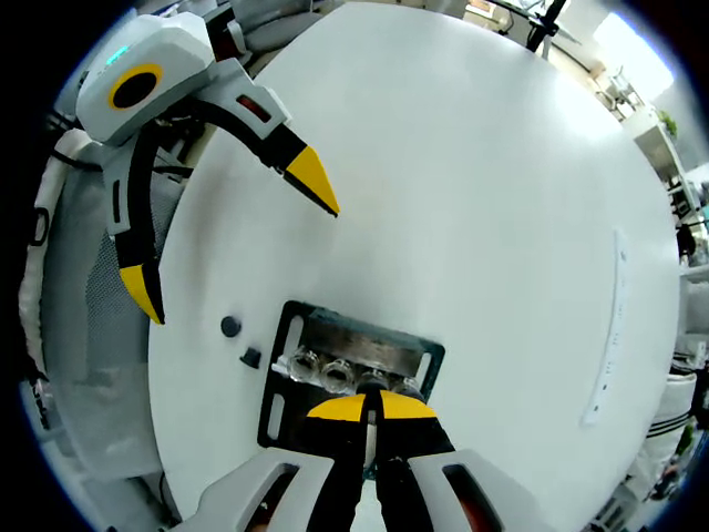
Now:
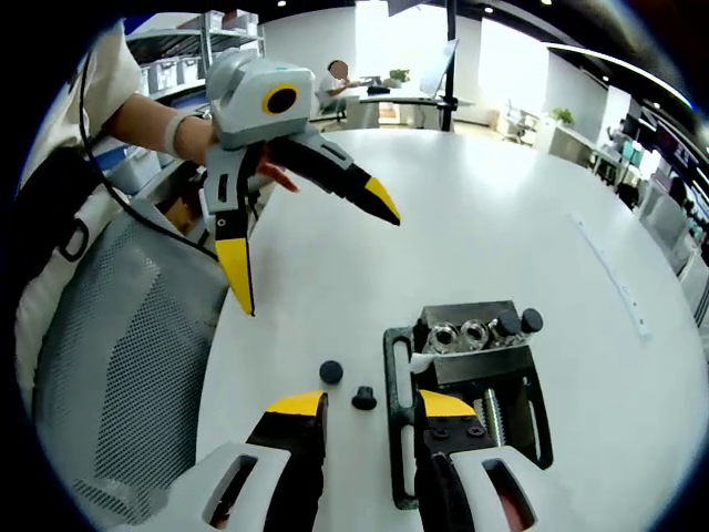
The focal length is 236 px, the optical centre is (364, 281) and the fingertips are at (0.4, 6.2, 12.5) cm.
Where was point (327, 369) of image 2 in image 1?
[228, 324]
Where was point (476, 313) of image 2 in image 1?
[366, 348]
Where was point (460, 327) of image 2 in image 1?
[324, 364]
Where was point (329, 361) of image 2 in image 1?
[230, 318]
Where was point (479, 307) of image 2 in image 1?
[375, 342]
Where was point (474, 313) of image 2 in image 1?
[363, 347]
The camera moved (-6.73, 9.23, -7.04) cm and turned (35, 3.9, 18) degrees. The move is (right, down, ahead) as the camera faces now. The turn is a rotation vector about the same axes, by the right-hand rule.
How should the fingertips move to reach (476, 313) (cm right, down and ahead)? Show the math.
Same point in image 1: (366, 348)
Lens distortion: small
Without the rotation = (366, 348) rotated by (-35, -3.9, -18) degrees = (409, 563)
Shift in y = 563 - 313 = 250 px
Pixels from centre = 563 - 281 = 282 px
Depth = (focal length · move down - pixels from centre · move ahead) / shift = (236 · 9.23 - 282 · (-7.04)) / 250 = (2178.28 - (-1985.28)) / 250 = 4163.56 / 250 = 16.7 cm
Right of the camera ≈ 8.7 cm
Down from the camera ≈ 2.5 cm
Offset = (right, down, depth) - fingertips = (8.7, 2.5, 16.7) - (0.4, 6.2, 12.5) = (8.3, -3.7, 4.2) cm
Between the fingers? no
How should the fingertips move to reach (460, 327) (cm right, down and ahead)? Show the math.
Same point in image 1: (324, 364)
Lens distortion: small
Without the rotation = (324, 364) rotated by (-35, -3.9, -18) degrees = (355, 633)
Shift in y = 633 - 327 = 306 px
Pixels from centre = 633 - 281 = 352 px
Depth = (focal length · move down - pixels from centre · move ahead) / shift = (236 · 9.23 - 352 · (-7.04)) / 306 = (2178.28 - (-2478.08)) / 306 = 4656.36 / 306 = 15.2 cm
Right of the camera ≈ 6.7 cm
Down from the camera ≈ 3.2 cm
Offset = (right, down, depth) - fingertips = (6.7, 3.2, 15.2) - (0.4, 6.2, 12.5) = (6.3, -3.0, 2.7) cm
Between the fingers? no
